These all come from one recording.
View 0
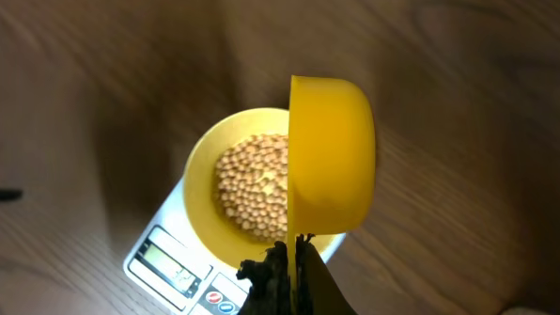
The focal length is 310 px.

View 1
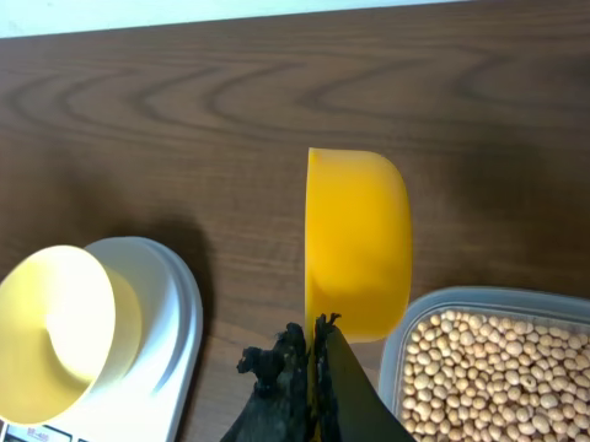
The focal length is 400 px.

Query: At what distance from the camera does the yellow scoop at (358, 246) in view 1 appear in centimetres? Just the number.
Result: 10.9
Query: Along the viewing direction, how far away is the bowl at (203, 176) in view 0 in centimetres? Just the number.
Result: 23.7
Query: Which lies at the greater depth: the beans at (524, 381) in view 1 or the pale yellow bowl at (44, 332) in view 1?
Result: pale yellow bowl
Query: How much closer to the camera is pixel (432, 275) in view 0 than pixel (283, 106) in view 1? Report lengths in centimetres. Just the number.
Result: 8.9
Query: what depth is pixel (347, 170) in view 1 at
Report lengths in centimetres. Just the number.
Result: 12.0
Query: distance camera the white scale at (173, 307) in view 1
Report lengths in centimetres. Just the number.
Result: 30.1
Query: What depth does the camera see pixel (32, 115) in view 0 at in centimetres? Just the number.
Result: 31.6
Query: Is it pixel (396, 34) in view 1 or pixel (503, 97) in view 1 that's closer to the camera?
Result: pixel (503, 97) in view 1
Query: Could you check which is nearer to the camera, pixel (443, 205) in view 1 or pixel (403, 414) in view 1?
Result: pixel (403, 414) in view 1
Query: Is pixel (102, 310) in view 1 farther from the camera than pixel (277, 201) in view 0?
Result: Yes
